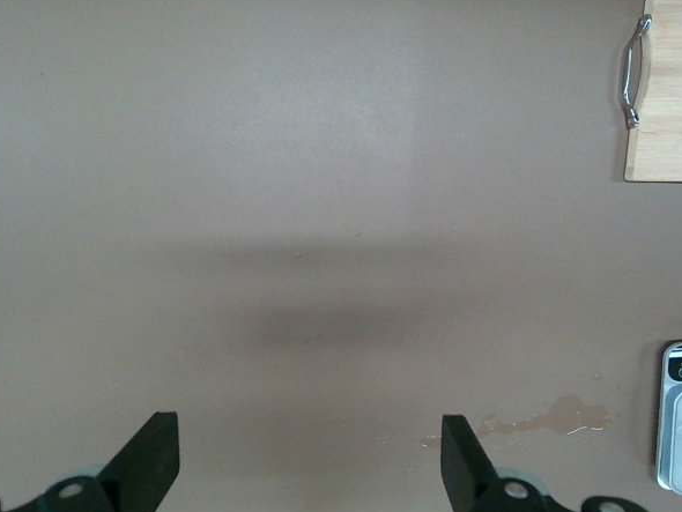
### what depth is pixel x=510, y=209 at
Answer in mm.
approximately 525 millimetres

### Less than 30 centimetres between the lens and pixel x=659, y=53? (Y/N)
N

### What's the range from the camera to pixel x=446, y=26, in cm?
approximately 48.4 centimetres

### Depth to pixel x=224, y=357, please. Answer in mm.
approximately 550 millimetres

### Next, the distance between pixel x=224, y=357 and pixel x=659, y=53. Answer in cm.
approximately 60.7 centimetres

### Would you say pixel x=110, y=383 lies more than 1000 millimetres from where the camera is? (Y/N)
N

